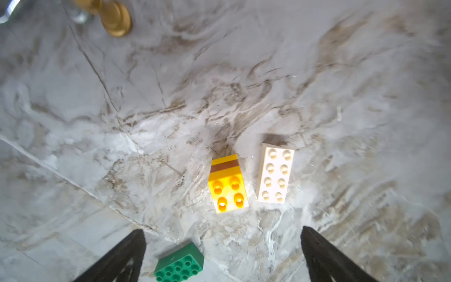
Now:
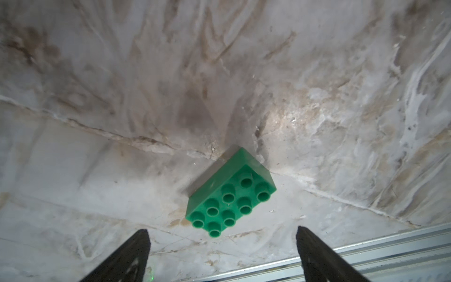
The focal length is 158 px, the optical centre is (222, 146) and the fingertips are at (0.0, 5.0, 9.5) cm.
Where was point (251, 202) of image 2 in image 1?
[189, 273]
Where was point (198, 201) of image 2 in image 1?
[163, 266]
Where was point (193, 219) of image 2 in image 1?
[157, 276]
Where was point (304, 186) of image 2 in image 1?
[222, 270]
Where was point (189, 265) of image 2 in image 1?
out of view
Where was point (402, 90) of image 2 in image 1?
[264, 237]
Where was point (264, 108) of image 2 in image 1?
[205, 228]
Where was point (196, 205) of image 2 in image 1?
[161, 268]
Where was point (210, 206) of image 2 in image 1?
[167, 271]
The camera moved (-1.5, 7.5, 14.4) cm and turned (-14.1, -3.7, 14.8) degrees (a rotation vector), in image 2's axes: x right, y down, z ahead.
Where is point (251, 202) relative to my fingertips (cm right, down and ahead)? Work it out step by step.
Same point in image 1: (189, 273)
Lens distortion: small, but non-square pixels can throw off triangulation
Estimated depth ≈ 11.2 cm
Right of the camera ≈ 2.0 cm
Down from the camera ≈ 3.7 cm
Offset = (right, down, depth) − fingertips = (2.0, 3.7, 11.2) − (0.0, 5.0, 9.5) = (2.0, -1.3, 1.7) cm
Between the fingers? no
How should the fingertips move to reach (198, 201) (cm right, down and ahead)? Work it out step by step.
Same point in image 1: (163, 266)
Lens distortion: small, but non-square pixels can throw off triangulation
Estimated depth ≈ 11.7 cm
Right of the camera ≈ -1.8 cm
Down from the camera ≈ 3.8 cm
Offset = (right, down, depth) − fingertips = (-1.8, 3.8, 11.7) − (0.0, 5.0, 9.5) = (-1.8, -1.2, 2.2) cm
Between the fingers? no
